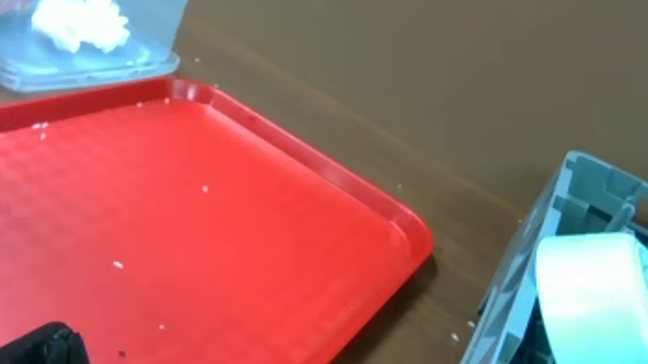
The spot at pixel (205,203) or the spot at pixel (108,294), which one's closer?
the spot at pixel (108,294)
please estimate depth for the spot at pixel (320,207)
19.6 inches
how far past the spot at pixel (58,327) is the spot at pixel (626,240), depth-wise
8.8 inches
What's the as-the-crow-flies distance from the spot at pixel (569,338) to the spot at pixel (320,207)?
9.8 inches
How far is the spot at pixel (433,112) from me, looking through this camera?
25.7 inches
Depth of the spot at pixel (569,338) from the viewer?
11.4 inches
